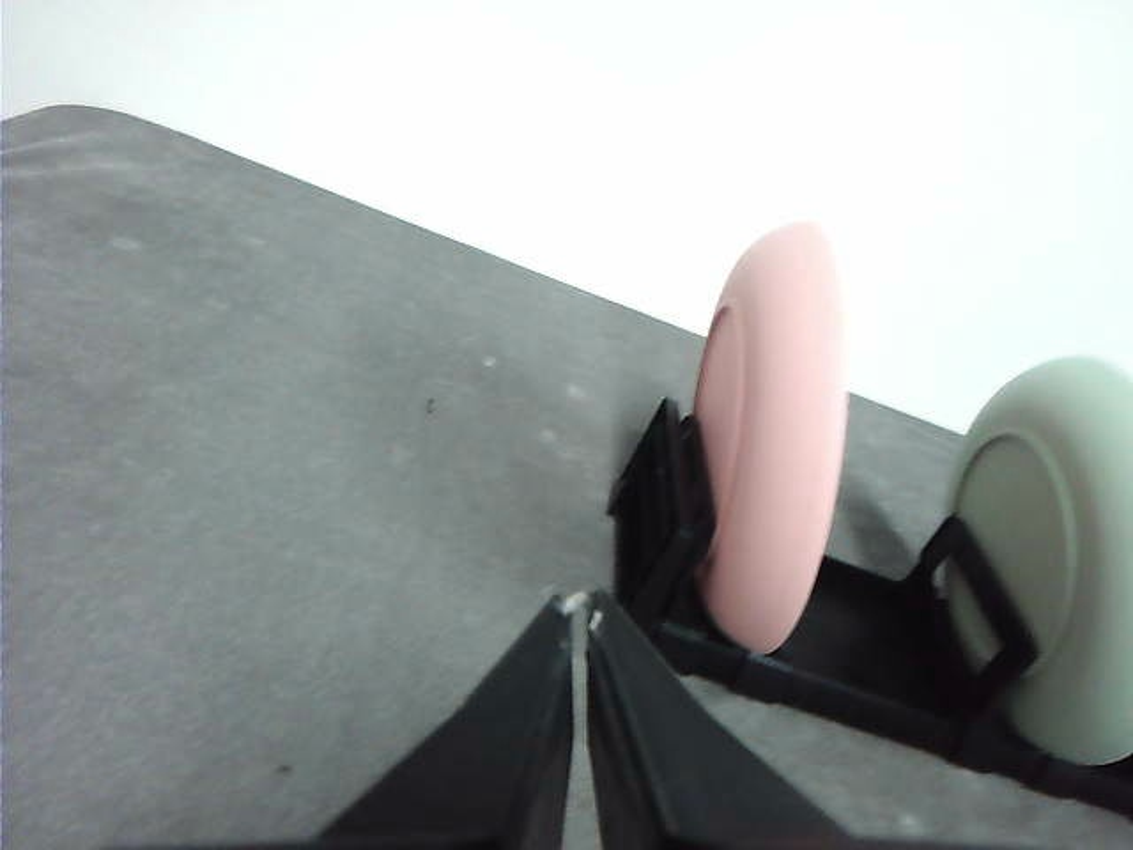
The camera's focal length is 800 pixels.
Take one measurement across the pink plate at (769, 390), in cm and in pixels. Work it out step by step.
Actual size ≈ 17.6 cm
Edge pixels: (770, 234), (770, 650)
Apparent size = 650 - 234 = 416 px
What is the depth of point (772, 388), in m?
0.30
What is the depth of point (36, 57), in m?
0.66
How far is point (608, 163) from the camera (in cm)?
69.8
